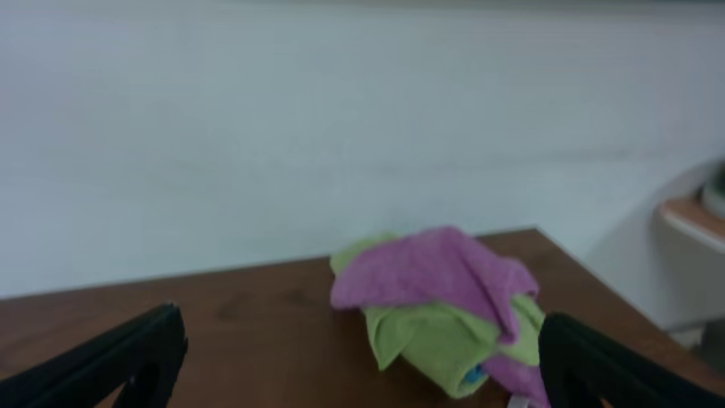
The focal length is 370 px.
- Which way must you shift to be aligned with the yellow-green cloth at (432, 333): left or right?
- Pretty sure it's right.
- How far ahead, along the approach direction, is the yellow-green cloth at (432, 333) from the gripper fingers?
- 225mm more.
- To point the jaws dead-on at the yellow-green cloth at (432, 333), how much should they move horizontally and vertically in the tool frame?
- The gripper should go 76mm right and 217mm down.
